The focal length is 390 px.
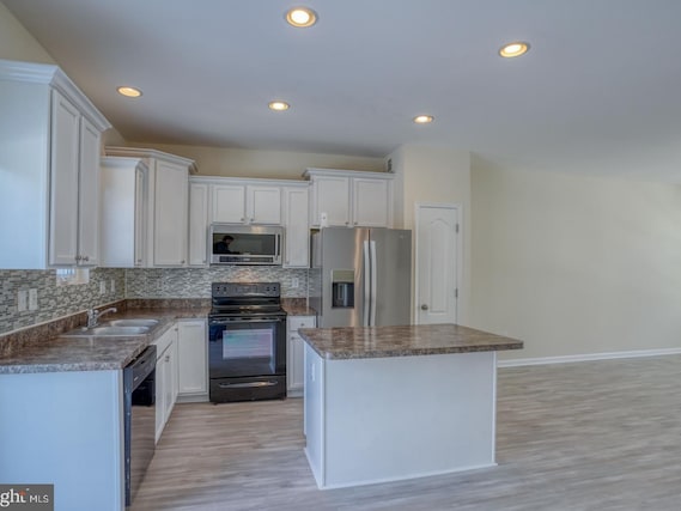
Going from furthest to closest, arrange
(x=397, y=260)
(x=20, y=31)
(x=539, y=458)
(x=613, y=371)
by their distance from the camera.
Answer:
1. (x=613, y=371)
2. (x=397, y=260)
3. (x=539, y=458)
4. (x=20, y=31)

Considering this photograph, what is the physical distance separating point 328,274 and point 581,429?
265 cm

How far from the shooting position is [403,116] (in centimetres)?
344

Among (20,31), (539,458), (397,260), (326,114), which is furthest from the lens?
(397,260)

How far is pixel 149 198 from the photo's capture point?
12.3ft

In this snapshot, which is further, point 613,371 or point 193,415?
point 613,371

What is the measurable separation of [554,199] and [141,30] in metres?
5.32

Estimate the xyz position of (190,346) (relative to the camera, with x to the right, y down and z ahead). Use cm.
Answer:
(-147, 90, 388)

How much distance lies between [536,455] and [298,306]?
2.72 metres

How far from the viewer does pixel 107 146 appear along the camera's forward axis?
146 inches

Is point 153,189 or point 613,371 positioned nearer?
point 153,189

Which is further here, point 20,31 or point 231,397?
point 231,397

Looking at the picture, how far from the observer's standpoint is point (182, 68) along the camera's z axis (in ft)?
8.73

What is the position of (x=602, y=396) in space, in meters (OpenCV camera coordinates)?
(2.84, 1.53, 4.09)

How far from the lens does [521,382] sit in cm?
456

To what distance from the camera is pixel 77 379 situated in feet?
6.67

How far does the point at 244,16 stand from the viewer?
2.06 metres

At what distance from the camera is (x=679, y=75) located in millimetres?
2559

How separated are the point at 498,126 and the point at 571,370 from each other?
3.50 meters

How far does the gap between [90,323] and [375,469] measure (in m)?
2.40

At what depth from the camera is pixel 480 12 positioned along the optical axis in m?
1.97

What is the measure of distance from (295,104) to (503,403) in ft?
11.4

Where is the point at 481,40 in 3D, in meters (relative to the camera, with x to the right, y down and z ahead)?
(0.82, -1.24, 2.20)
